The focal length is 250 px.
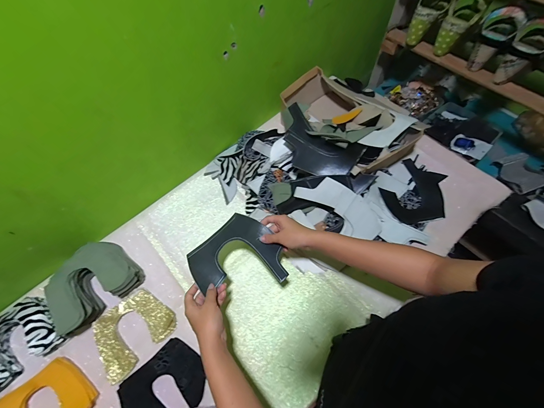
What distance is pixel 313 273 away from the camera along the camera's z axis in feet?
1.922

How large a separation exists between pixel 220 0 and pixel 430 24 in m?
0.577

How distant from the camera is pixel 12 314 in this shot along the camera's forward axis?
531 millimetres

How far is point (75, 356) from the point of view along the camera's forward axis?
21.42 inches

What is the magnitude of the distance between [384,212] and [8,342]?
35.25 inches

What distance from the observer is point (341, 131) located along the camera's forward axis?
0.644 metres

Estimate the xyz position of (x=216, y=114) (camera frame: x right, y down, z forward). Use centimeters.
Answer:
(-14.1, -22.8, 63.3)

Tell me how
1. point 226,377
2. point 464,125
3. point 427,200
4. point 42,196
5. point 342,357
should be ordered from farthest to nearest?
point 464,125
point 427,200
point 42,196
point 342,357
point 226,377

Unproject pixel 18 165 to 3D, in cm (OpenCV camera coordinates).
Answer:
(-42.2, -6.3, 41.3)

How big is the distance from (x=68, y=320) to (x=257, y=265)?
15.76 inches

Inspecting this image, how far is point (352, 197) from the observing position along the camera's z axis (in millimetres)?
569

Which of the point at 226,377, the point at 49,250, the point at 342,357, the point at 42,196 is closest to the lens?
the point at 226,377

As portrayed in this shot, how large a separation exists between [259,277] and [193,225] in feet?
0.727

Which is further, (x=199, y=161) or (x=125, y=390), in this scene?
(x=199, y=161)

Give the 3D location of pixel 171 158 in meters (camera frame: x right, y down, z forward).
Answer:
(-0.256, -0.116, 0.633)

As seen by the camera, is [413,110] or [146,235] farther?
[413,110]

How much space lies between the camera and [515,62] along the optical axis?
0.599m

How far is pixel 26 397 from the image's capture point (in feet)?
1.602

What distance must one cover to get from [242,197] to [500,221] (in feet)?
2.543

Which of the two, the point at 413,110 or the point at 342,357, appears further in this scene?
the point at 413,110

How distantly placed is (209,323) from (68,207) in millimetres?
388

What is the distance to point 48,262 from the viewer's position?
1.894 ft

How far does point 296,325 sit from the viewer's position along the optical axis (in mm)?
541
